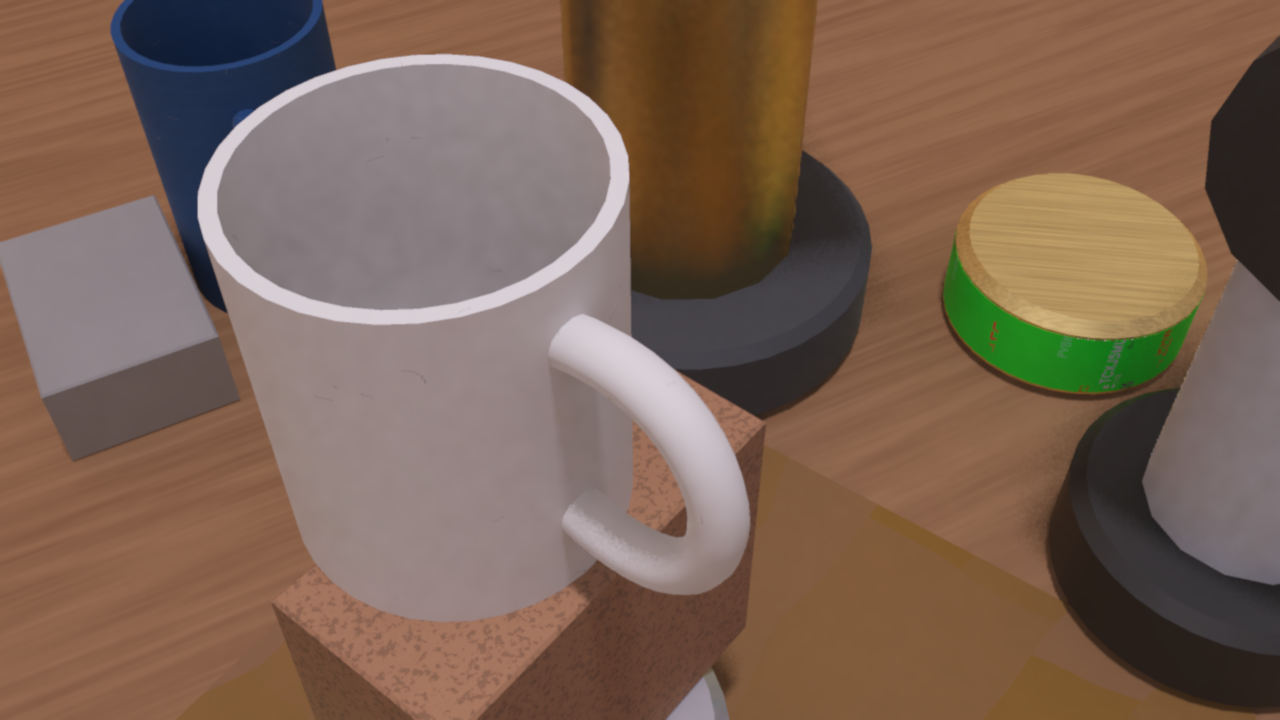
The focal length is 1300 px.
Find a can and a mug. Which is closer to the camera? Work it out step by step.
Can: at (1073, 283), depth: about 43.4 cm
Mug: at (471, 395), depth: about 20.2 cm
Depths: 20.2 < 43.4
Answer: mug
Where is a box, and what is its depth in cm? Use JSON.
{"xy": [114, 326], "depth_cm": 42.6}
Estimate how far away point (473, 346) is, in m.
0.20
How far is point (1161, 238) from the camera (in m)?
0.45
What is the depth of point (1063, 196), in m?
0.47
